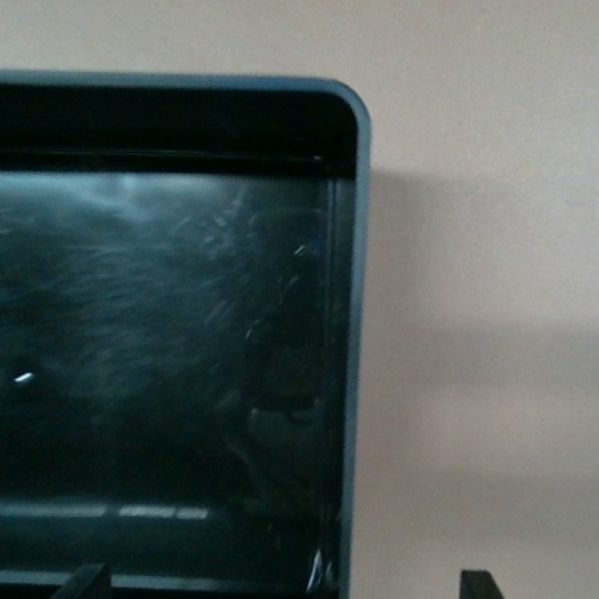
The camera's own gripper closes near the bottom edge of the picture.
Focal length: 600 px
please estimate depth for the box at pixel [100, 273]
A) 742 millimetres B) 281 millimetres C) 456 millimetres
B
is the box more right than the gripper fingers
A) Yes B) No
B
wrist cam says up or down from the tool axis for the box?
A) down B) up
B
